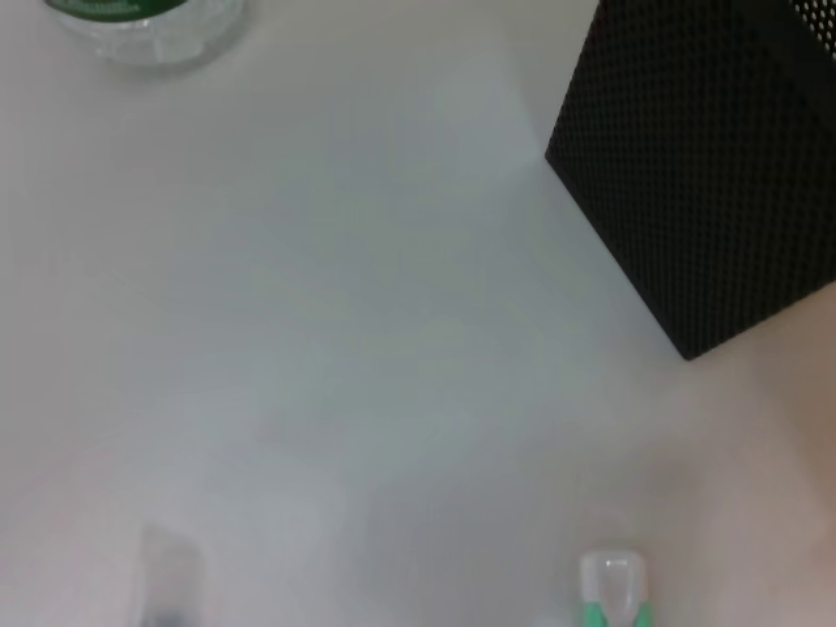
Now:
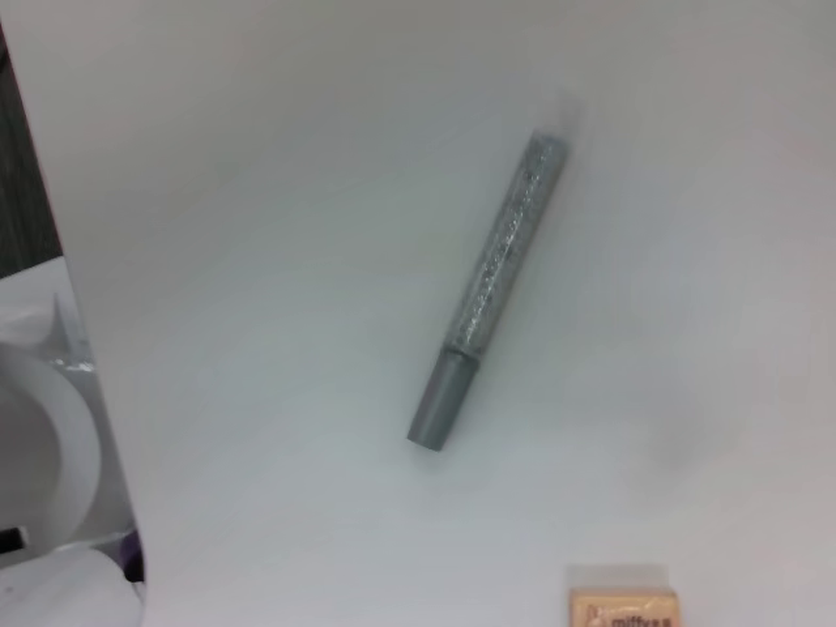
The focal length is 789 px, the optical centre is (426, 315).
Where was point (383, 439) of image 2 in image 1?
out of view
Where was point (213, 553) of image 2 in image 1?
out of view
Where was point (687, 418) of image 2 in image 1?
out of view
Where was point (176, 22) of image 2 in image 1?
out of view
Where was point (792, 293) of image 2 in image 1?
out of view
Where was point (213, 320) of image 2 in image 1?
out of view
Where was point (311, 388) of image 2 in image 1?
out of view
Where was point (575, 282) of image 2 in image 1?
out of view
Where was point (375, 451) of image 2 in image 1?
out of view
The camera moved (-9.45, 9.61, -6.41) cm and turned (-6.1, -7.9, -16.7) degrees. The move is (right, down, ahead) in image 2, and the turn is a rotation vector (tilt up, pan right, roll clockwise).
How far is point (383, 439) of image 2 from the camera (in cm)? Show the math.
Match in image 1: out of view, so can't triangulate
Depth ≈ 26.3 cm
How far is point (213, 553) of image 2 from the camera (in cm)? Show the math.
Match in image 1: out of view, so can't triangulate
Depth ≈ 26.2 cm
